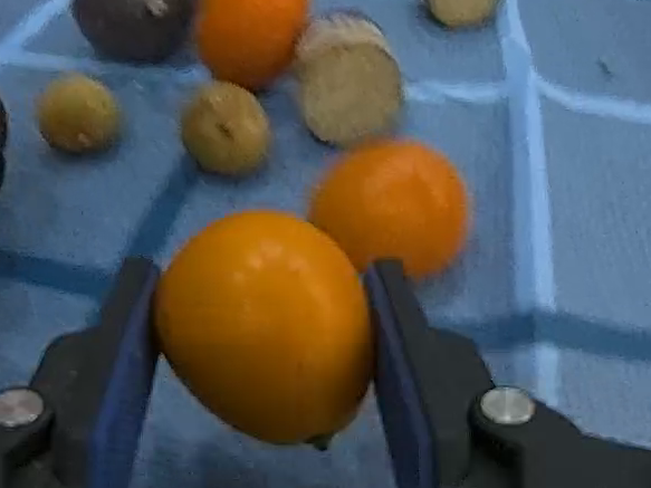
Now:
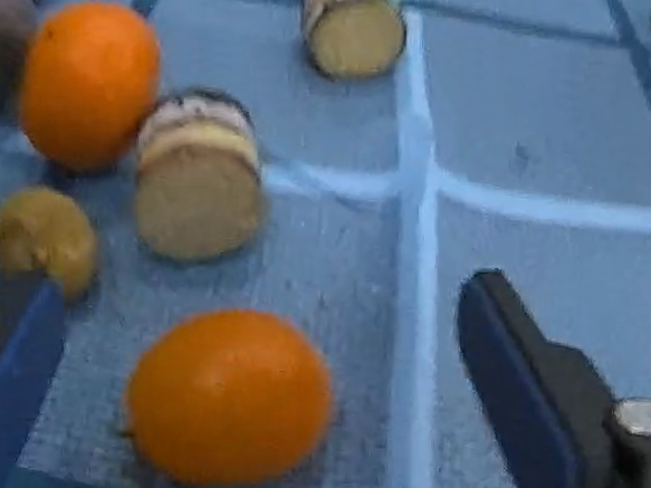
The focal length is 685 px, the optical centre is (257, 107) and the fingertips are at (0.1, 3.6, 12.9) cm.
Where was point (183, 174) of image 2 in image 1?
[341, 63]
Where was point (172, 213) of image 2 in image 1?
[331, 101]
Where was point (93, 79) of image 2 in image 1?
[258, 6]
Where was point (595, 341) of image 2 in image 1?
out of view
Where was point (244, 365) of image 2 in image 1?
[405, 174]
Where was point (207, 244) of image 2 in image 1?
[359, 126]
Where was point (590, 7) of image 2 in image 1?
out of view
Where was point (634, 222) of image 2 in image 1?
out of view
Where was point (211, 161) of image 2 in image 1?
[362, 52]
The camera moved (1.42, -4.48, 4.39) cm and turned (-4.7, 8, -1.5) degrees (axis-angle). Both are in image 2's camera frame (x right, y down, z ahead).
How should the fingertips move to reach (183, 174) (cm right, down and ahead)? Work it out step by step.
In image 1: (341, 63)
Lens distortion: small
Corrected for the turn = (341, 63) rotated by (4.7, -8, 1.5) degrees = (247, 8)
Shift in y = 8 − 174 = -166 px
Pixels from centre = 8 − 107 = -99 px
Depth = (focal length × move down − pixels from centre × move ahead) ÷ shift = (685 × (-4.48) − (-99) × 4.39) ÷ (-166) = (-3068.8 − (-434.61)) ÷ (-166) = -2634.19 ÷ (-166) = 15.9 cm
Right of the camera = (x − centre x) × depth ÷ focal length = (183 − 257) × 15.9 ÷ 685 = -1.7 cm
Down from the camera = (y − centre y) × depth ÷ focal length = (174 − 107) × 15.9 ÷ 685 = 1.6 cm
From the fingertips = (right, down, depth) − fingertips = (-1.7, 1.6, 15.9) − (0.1, 3.6, 12.9) = (-1.8, -2.0, 3.0) cm
Between the fingers? no
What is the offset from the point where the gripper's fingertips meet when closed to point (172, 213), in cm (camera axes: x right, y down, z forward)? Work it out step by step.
In image 1: (331, 101)
Lens distortion: small
Corrected for the turn = (331, 101) rotated by (4.7, -8, 1.5) degrees = (236, 45)
Shift in y = 45 − 213 = -168 px
Pixels from centre = 45 − 107 = -62 px
Depth = (focal length × move down − pixels from centre × move ahead) ÷ shift = (685 × (-4.48) − (-62) × 4.39) ÷ (-168) = (-3068.8 − (-272.18)) ÷ (-168) = -2796.62 ÷ (-168) = 16.6 cm
Right of the camera = (x − centre x) × depth ÷ focal length = (172 − 257) × 16.6 ÷ 685 = -2.1 cm
Down from the camera = (y − centre y) × depth ÷ focal length = (213 − 107) × 16.6 ÷ 685 = 2.6 cm
From the fingertips = (right, down, depth) − fingertips = (-2.1, 2.6, 16.6) − (0.1, 3.6, 12.9) = (-2.2, -1.0, 3.7) cm
Between the fingers? no
